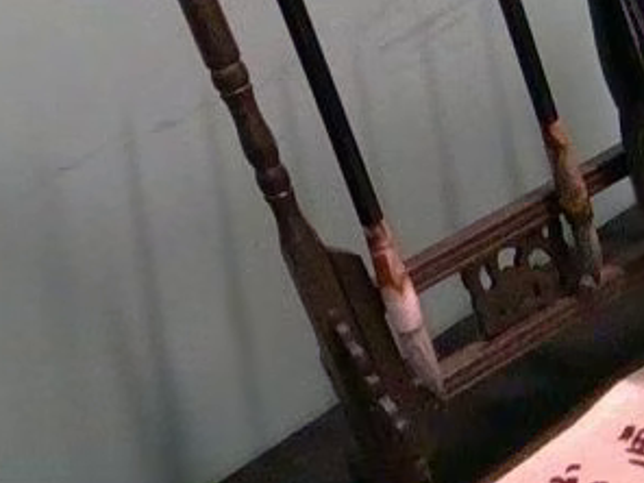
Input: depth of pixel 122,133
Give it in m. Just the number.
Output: 0.366
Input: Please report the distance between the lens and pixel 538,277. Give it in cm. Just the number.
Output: 29.3
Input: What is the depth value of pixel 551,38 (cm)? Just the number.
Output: 43.6
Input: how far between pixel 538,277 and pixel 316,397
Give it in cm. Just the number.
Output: 16.7
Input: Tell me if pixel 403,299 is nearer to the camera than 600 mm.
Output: yes
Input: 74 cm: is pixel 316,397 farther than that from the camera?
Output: no
